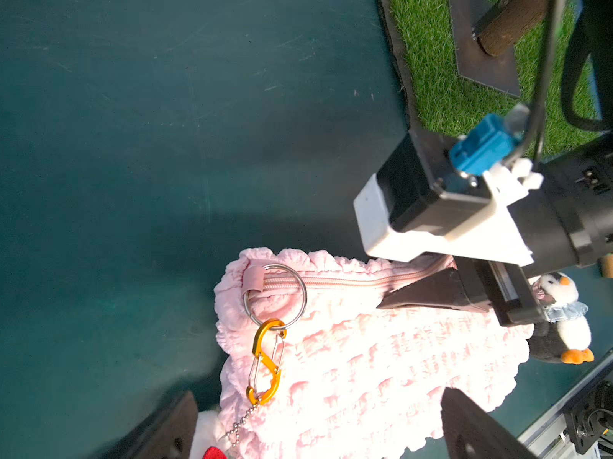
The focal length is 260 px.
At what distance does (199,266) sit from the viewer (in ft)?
0.689

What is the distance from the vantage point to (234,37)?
24.8 centimetres

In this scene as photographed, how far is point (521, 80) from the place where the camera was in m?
0.397

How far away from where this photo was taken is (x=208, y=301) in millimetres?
208

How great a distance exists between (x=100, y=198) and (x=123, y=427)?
0.153 meters

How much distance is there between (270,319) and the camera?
159 millimetres

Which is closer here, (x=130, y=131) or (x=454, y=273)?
(x=454, y=273)

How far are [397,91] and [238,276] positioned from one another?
0.278 meters

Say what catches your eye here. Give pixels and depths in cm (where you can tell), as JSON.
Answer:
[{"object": "silver ring", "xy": [275, 295]}, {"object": "orange S-clip", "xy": [267, 362], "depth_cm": 15.6}]

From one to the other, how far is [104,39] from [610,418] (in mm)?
755

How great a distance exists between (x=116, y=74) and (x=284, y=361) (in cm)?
23.6

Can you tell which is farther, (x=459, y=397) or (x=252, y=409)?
(x=252, y=409)

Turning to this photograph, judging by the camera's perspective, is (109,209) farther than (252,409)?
Yes

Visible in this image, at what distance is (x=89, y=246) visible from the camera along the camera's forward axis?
188mm

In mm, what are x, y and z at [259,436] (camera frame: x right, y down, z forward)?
(-30, 124, 158)

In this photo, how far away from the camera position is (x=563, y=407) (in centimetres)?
35.1

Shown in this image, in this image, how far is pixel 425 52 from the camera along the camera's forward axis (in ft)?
1.072

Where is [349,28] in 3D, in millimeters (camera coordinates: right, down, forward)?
(49, -209, 298)
